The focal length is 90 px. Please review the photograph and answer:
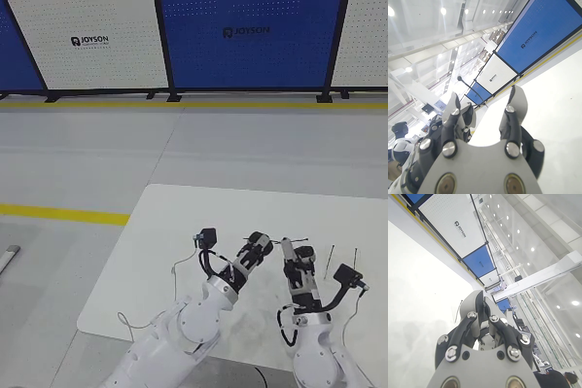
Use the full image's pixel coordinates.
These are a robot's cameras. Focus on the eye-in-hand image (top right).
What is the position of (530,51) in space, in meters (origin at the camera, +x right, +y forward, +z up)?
(1.086, 1.890, 1.082)

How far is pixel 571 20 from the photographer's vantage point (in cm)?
138.1

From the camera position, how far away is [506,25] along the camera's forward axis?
8994mm

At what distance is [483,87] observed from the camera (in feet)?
10.465

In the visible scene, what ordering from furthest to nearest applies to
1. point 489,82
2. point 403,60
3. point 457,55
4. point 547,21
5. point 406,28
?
point 457,55 > point 403,60 > point 406,28 > point 489,82 > point 547,21

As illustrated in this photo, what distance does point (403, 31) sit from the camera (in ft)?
14.051

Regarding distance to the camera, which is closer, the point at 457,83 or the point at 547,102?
the point at 547,102

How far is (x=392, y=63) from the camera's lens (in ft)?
15.223

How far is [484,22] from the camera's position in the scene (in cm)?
790.0

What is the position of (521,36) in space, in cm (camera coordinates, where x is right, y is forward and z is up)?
(81.9, 177.4, 135.4)

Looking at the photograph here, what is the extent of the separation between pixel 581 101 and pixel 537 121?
10.6cm

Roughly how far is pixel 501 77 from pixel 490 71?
38.4 centimetres

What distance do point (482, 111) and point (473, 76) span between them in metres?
5.868

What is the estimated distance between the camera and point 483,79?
2.945 meters

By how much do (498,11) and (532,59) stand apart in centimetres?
971.3

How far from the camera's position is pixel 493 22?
27.923ft

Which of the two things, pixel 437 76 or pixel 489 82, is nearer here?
pixel 489 82

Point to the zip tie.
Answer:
[470, 86]
